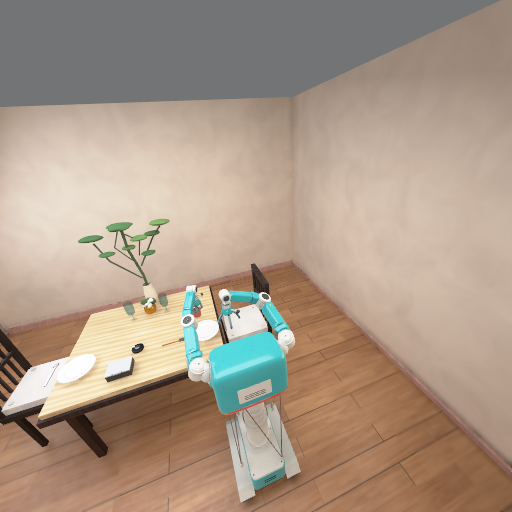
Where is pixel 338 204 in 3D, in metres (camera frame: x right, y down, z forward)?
(1.002, -0.625, 2.628)

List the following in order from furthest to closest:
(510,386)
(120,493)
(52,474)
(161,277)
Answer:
(161,277) > (52,474) > (120,493) > (510,386)

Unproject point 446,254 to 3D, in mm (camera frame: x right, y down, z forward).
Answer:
(1409, -11, 1601)

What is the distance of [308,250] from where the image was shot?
11.776 ft

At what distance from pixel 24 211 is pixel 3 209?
0.619 ft

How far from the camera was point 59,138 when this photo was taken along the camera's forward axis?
2.47 meters

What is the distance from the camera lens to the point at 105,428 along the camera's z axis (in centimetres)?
194.1

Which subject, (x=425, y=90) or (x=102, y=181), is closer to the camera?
(x=425, y=90)

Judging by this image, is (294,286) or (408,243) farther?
(294,286)

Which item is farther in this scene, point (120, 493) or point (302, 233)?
point (302, 233)

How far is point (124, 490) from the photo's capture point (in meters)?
1.57

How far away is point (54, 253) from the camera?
2.92m

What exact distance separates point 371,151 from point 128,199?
116.60 inches

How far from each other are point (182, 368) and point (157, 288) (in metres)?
2.33

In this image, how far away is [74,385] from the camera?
152.2 centimetres

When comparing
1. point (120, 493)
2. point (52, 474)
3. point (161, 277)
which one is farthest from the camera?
point (161, 277)

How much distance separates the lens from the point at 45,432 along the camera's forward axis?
195.2cm

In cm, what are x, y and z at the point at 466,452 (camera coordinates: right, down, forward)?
(156.1, 145.7, 160.5)

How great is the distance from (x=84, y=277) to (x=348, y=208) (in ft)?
12.26

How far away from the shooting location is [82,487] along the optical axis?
1.60 metres

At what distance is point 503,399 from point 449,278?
84.4cm

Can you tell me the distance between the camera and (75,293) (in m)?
3.22

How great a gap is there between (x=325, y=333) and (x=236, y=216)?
2159mm
